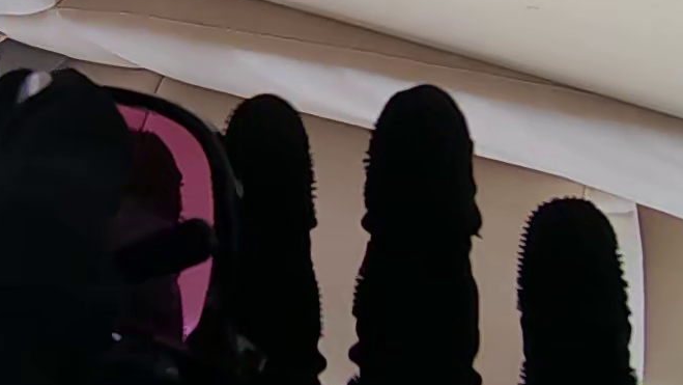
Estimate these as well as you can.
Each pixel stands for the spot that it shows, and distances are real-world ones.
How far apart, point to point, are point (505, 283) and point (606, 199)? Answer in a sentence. The distance separating point (505, 283) and point (606, 199) is roughly 9.1 cm.
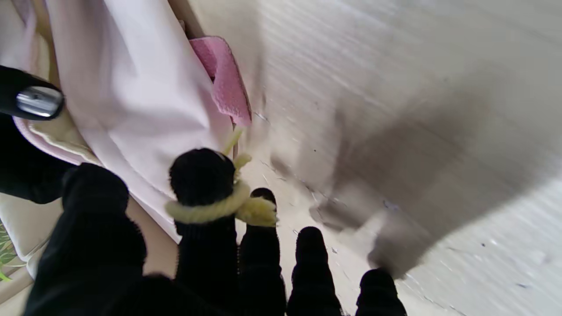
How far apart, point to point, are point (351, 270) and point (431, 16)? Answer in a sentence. The distance separating point (351, 270) and point (431, 16) is roughly 17.1 cm.
